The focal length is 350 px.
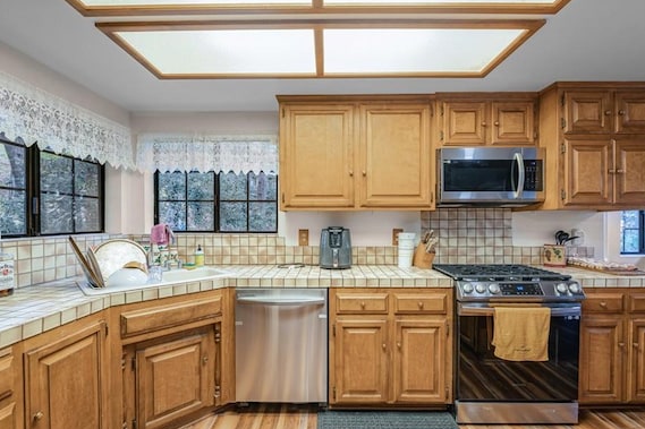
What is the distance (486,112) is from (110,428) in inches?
117

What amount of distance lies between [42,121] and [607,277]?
11.5 ft

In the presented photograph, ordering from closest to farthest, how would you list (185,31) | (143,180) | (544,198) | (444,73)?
(185,31) < (444,73) < (544,198) < (143,180)

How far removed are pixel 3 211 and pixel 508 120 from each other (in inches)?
127

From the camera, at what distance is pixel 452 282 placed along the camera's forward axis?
7.17 ft

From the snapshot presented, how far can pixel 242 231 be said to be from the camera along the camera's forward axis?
117 inches

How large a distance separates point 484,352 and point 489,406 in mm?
346

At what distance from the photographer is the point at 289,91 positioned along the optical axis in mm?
2462

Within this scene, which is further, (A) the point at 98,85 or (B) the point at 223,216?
(B) the point at 223,216

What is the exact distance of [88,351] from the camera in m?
1.59

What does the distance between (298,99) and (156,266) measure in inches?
58.6

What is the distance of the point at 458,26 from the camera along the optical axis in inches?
61.3

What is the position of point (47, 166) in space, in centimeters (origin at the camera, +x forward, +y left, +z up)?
(229, 176, 30)

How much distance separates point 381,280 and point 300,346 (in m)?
0.66

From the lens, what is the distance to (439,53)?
6.14 feet

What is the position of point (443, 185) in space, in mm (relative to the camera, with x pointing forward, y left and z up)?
(2486, -857, 206)

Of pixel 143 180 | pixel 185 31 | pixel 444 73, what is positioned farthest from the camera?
pixel 143 180

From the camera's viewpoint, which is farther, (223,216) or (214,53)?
(223,216)

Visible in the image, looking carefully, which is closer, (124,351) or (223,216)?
(124,351)

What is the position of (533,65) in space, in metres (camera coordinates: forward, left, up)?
(2.06, -1.22, 0.87)

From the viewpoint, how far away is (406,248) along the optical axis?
104 inches

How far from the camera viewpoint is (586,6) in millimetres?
1476

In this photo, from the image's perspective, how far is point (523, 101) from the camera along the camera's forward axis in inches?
99.6
